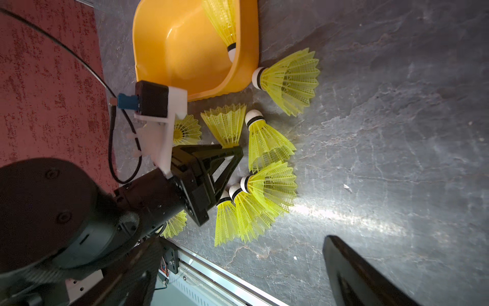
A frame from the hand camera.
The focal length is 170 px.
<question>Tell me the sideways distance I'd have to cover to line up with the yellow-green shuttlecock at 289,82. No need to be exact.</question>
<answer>0.06m to the right</answer>
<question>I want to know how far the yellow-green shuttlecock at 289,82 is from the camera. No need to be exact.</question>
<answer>0.22m</answer>
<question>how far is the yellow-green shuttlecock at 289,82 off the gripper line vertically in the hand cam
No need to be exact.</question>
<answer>0.06m up</answer>
